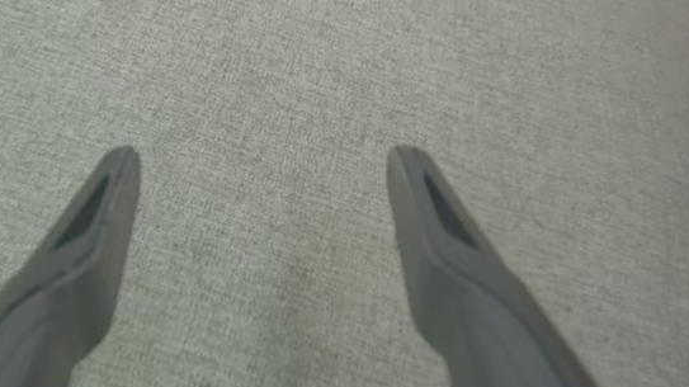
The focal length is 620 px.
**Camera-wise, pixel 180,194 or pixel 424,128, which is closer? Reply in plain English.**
Comparing pixel 180,194 with pixel 424,128, the nearer to the camera is pixel 180,194.

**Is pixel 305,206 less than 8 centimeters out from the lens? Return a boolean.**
False

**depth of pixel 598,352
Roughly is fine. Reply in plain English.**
In camera coordinates, pixel 598,352 has a depth of 17 centimeters.

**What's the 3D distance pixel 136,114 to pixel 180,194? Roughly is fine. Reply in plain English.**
Pixel 136,114 and pixel 180,194 sit about 3 centimeters from each other.

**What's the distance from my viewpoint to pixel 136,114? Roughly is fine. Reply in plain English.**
From the viewpoint of this photo, pixel 136,114 is 16 centimeters away.

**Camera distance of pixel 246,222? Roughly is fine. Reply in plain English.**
Looking through the camera, pixel 246,222 is about 16 centimeters away.

